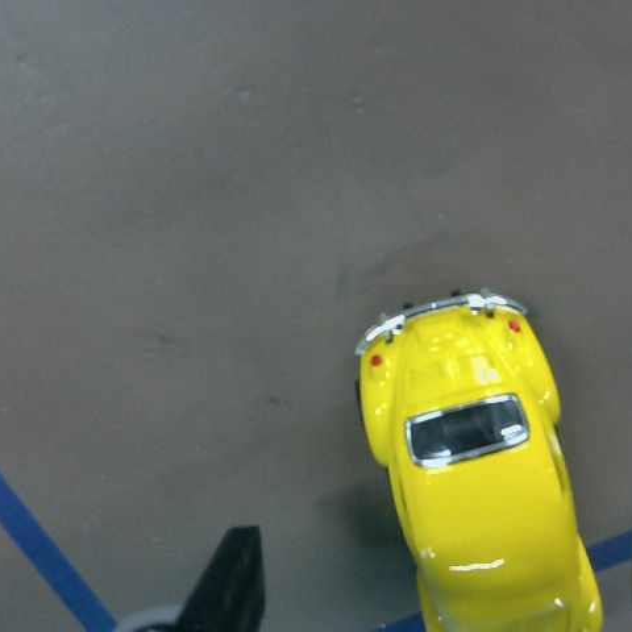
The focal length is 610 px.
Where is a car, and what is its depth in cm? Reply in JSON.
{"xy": [458, 400], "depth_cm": 12.9}
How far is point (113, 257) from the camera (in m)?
0.150
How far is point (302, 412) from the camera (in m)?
0.164
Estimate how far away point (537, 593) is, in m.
0.134
